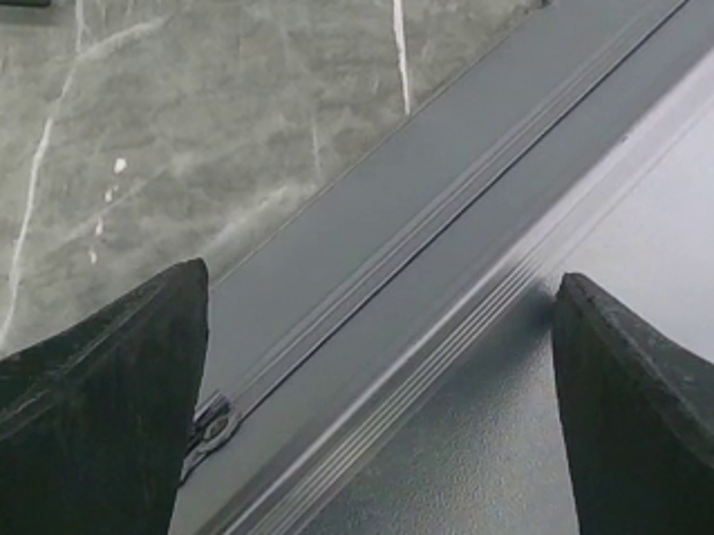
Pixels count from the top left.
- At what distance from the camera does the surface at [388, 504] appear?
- 142 mm
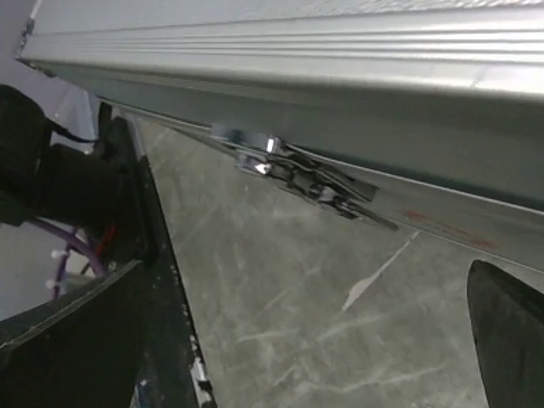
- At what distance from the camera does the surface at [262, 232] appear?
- 334 mm
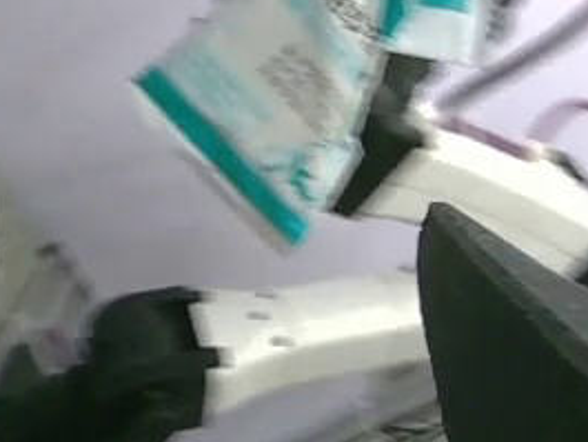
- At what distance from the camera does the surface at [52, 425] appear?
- 526 mm
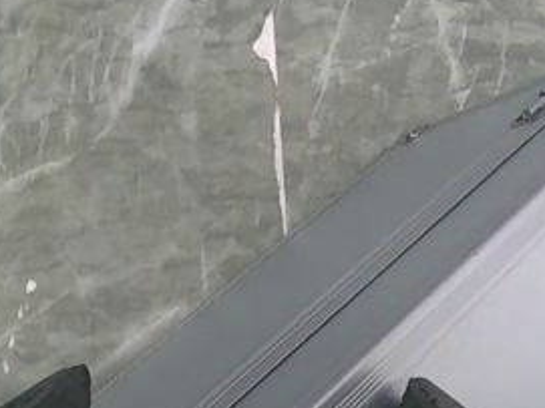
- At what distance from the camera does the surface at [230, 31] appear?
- 325 mm
